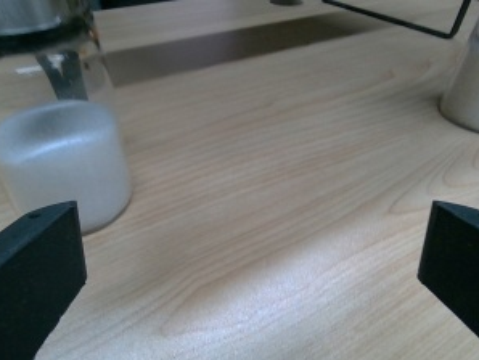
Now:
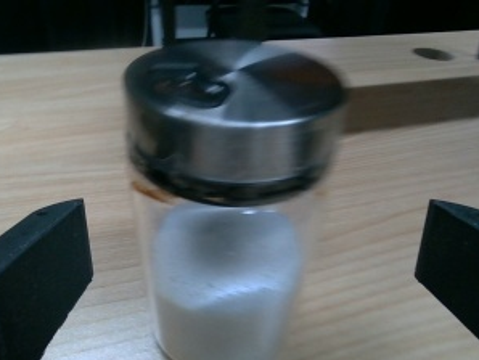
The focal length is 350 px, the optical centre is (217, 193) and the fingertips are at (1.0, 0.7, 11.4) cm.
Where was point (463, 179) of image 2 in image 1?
[289, 86]
